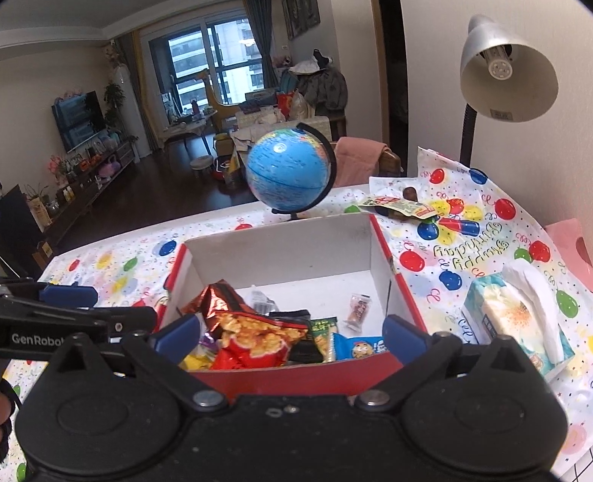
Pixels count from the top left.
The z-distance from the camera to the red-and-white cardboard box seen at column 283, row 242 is 0.402 m.
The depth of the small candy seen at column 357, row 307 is 0.374 m.
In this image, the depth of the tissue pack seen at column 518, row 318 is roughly 0.232 m.
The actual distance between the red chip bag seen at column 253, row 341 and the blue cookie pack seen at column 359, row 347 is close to 0.118 m.
